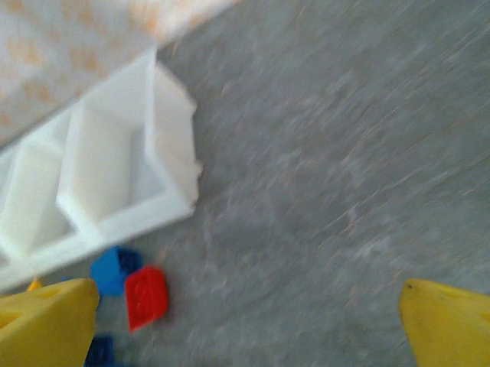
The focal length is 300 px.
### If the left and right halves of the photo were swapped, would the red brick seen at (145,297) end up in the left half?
no

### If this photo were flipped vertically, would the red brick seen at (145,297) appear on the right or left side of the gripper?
left

